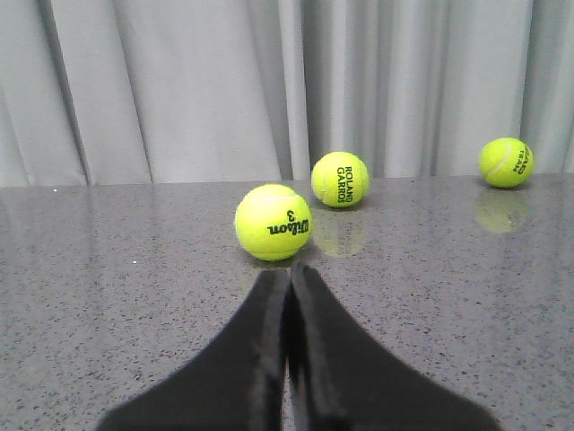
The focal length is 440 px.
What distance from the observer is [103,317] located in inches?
12.63

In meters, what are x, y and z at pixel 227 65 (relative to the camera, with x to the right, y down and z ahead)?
(-0.084, -0.181, 0.614)

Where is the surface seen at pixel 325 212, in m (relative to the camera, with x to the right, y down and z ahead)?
(0.044, 0.020, 0.522)

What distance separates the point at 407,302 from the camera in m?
0.323

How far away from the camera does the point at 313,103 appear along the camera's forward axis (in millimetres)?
646

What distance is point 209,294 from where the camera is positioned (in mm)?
344

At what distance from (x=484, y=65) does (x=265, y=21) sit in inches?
12.18

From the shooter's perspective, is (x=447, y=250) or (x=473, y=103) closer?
(x=447, y=250)

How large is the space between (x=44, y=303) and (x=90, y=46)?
0.390 metres

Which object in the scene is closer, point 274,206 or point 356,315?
point 356,315

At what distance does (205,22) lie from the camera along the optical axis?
59.6cm

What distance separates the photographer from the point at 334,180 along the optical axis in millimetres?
503

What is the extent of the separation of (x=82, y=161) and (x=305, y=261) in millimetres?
447

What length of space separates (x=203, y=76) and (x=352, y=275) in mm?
386

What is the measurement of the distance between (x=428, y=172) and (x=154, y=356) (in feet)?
1.702

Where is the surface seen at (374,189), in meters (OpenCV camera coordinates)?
(0.119, -0.008, 0.605)

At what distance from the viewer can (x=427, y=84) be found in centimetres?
63.1

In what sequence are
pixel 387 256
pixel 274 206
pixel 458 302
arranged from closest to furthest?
pixel 458 302 → pixel 274 206 → pixel 387 256

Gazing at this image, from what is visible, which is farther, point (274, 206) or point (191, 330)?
point (274, 206)

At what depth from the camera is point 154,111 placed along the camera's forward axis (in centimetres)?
64.3

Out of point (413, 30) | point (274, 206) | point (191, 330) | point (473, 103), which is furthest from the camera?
point (473, 103)

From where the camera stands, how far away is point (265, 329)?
0.281 ft

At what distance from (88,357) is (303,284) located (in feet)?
0.745
